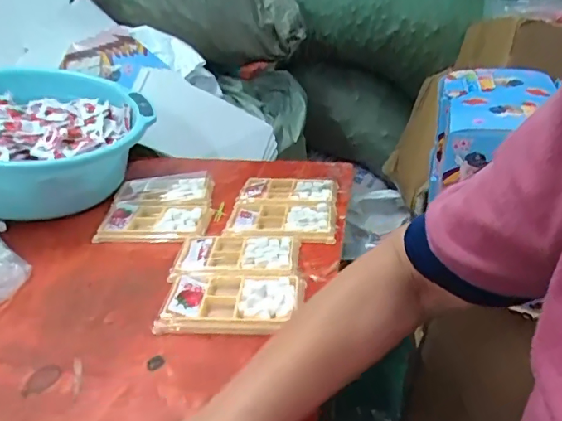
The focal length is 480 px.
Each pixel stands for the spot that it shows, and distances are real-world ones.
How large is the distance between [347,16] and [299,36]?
16.6 cm

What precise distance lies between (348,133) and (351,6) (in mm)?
347

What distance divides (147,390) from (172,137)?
0.566m

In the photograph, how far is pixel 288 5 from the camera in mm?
1000

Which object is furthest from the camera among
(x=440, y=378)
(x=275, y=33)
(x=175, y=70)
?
(x=275, y=33)

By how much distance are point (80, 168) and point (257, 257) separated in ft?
0.807

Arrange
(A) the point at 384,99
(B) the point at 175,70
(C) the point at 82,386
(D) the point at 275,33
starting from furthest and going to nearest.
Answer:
(A) the point at 384,99, (D) the point at 275,33, (B) the point at 175,70, (C) the point at 82,386

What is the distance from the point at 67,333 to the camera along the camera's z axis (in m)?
0.440

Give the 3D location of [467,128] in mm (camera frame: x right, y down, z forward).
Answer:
(230, -102, 592)

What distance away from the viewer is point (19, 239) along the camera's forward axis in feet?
1.945

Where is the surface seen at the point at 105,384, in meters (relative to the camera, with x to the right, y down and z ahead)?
(-0.143, 0.142, 0.390)

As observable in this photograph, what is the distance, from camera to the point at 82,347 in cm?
42.2

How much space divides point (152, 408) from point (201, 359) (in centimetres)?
6.0

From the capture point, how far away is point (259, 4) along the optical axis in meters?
0.941

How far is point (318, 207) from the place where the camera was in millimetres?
615

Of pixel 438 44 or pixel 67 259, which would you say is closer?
pixel 67 259

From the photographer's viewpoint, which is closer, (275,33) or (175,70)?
(175,70)

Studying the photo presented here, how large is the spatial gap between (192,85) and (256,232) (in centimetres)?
41.7

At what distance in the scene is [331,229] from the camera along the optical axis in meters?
0.576

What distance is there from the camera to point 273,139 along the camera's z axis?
90.5 centimetres

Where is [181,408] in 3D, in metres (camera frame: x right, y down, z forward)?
(-0.076, 0.152, 0.367)

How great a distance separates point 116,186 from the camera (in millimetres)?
663

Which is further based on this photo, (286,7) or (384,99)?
(384,99)
